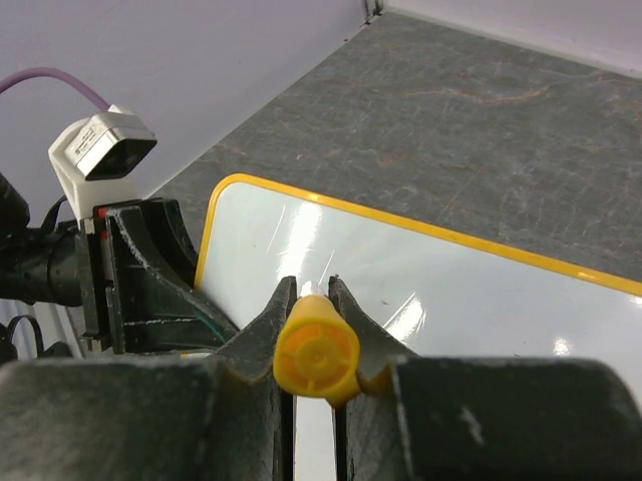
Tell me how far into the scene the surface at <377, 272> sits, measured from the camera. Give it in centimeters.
Looks like 22.1 centimeters.
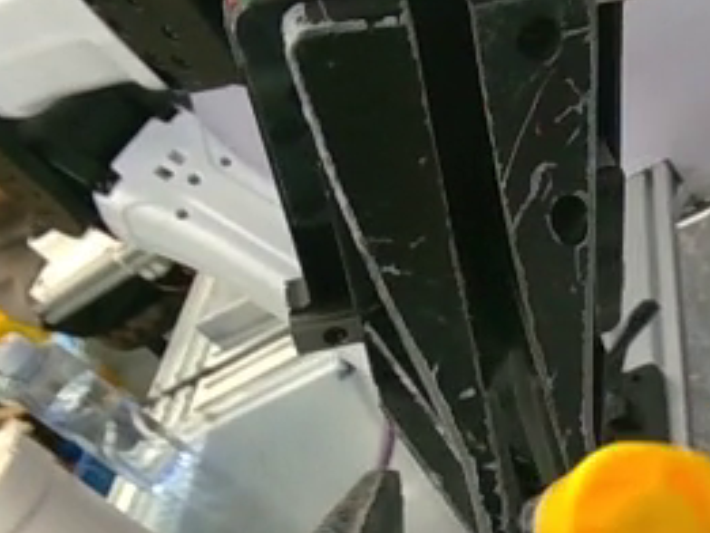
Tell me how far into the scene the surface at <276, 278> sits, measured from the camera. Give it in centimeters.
Looks like 51.4 centimeters.
